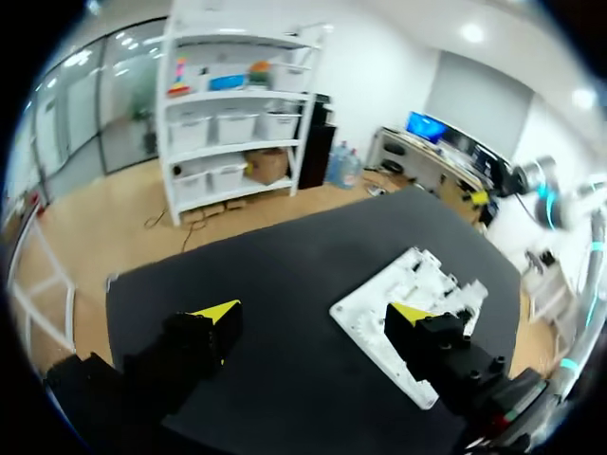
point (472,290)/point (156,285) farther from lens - point (472,290)
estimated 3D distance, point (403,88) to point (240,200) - 2696 mm
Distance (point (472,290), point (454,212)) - 564 mm
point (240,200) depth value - 1595 mm
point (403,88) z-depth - 2125 mm
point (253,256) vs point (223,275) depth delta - 48 mm
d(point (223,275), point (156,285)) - 127 mm
